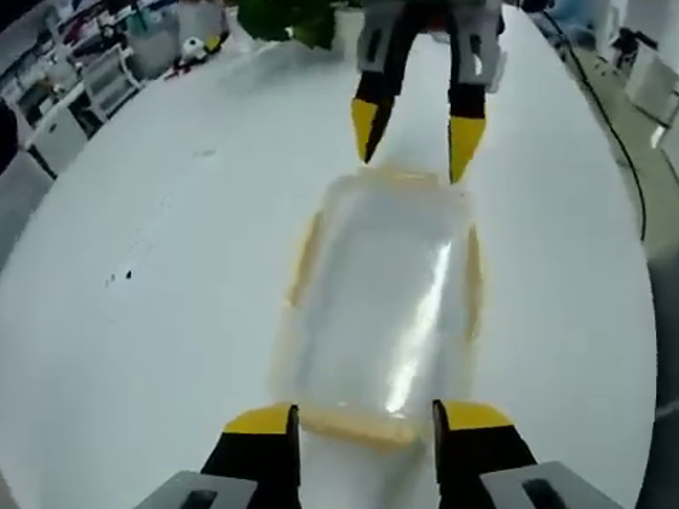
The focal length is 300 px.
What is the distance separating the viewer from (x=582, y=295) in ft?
0.705

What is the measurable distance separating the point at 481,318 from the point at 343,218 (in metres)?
0.158

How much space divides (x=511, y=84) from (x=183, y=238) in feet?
1.908

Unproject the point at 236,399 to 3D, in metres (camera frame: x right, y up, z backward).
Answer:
(-0.085, -0.114, -0.212)

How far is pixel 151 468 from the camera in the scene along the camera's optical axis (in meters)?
0.179

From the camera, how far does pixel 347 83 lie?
1.490 feet

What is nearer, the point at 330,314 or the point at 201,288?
the point at 330,314

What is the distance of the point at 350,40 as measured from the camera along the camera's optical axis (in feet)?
1.548

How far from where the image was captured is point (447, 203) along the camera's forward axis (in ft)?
0.949

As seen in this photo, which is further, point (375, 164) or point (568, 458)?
point (375, 164)

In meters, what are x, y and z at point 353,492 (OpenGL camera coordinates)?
(0.005, -0.168, -0.165)

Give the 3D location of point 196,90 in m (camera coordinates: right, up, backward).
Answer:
(-0.335, 0.373, -0.563)

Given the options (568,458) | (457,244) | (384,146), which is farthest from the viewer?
(384,146)

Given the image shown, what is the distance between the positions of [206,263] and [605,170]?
531 mm

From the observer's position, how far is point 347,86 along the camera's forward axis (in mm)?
448

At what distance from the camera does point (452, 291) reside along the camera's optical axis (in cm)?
23.9

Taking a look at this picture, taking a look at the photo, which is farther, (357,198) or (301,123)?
(301,123)

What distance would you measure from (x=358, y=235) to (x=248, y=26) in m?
0.466

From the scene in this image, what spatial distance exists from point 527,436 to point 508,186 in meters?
0.257

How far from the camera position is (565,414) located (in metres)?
0.166

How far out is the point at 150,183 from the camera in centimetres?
38.5

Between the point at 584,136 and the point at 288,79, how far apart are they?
1.737 ft

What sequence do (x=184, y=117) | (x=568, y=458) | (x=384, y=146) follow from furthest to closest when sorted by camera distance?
(x=184, y=117) → (x=384, y=146) → (x=568, y=458)
